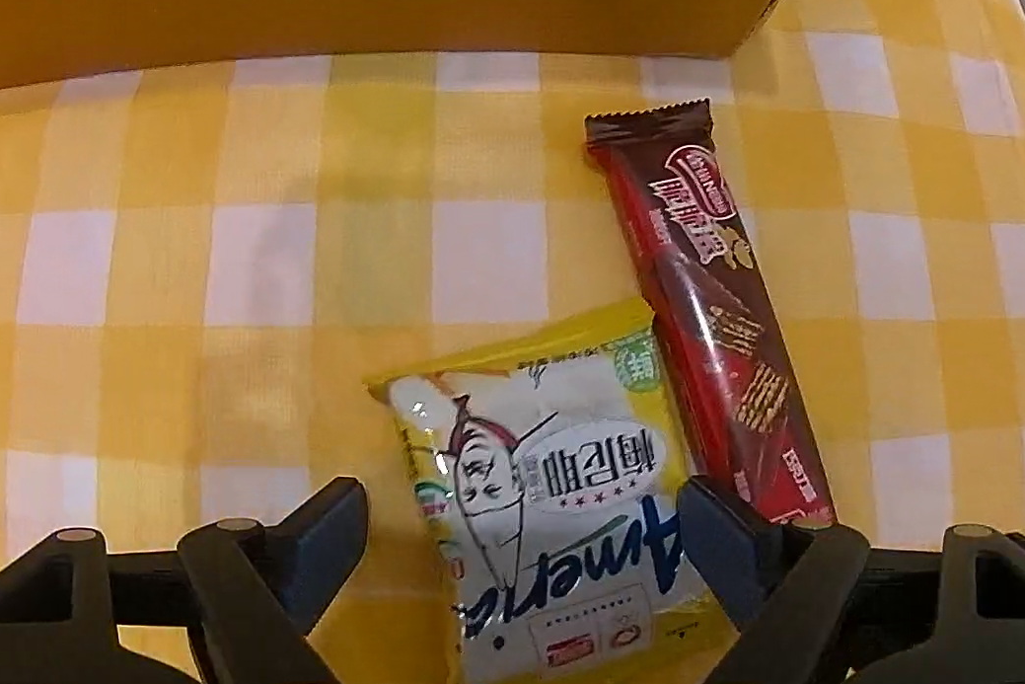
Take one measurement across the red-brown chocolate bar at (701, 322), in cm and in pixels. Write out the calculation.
Physical size ≈ 2.8 cm
Endpoints: (657, 337), (770, 301)
Size in the image = √((770 − 657)² + (337 − 301)²) = 119 px
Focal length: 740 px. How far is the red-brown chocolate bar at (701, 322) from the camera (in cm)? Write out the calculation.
Depth = focal length × physical size ÷ size in the image = 740 × 2.8 ÷ 119 = 17.4 cm
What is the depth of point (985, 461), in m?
0.178
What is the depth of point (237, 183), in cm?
17.3
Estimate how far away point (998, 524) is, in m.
0.174
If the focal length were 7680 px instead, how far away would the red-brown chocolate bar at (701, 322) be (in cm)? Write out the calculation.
Depth = focal length × physical size ÷ size in the image = 7680 × 2.8 ÷ 119 = 180.7 cm
